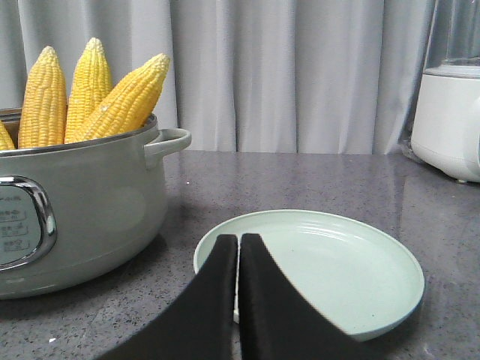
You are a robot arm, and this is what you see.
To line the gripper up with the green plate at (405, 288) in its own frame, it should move 135 mm right and 127 mm down.
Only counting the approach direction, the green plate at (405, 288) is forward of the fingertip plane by 146 mm.
